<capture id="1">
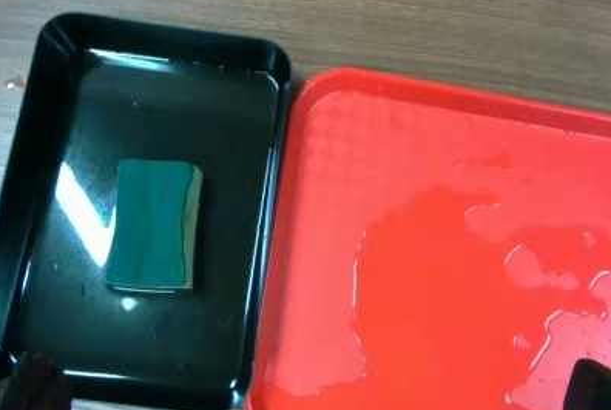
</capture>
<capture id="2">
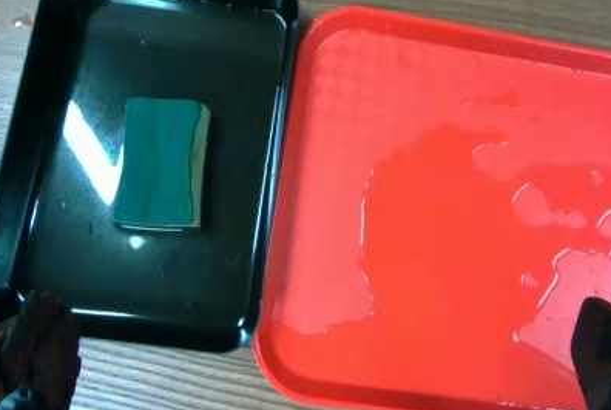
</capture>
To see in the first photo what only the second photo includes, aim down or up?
down
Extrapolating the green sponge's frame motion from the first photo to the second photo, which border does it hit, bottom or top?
top
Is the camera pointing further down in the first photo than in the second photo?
no
